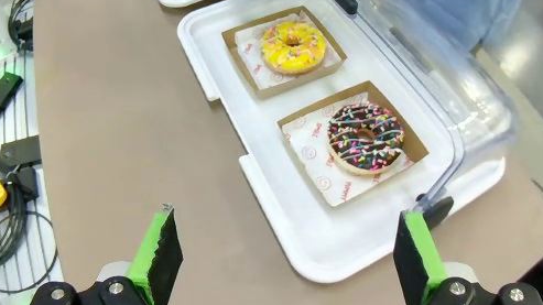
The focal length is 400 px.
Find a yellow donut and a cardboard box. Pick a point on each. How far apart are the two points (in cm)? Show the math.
Yellow donut: at (292, 46), depth ≈ 55.8 cm
Cardboard box: at (322, 72), depth ≈ 54.3 cm
Offset across the image ≈ 5.5 cm
Depth offset = 55.8 − 54.3 = 1.5 cm
Straight-line distance = √(offset across the image² + depth offset²) = √(5.5² + 1.5²) = 5.7 cm
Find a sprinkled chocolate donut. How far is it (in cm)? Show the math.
Location: (366, 134)
Opposite edges: (328, 138), (403, 138)
Span in pixels = 403 − 328 = 75 px
True span ≈ 9.1 cm
Depth = focal length × true span ÷ span in pixels = 400 × 9.1 ÷ 75 = 48.5 cm
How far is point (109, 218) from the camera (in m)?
0.454
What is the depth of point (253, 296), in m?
0.396
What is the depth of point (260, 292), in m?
0.398
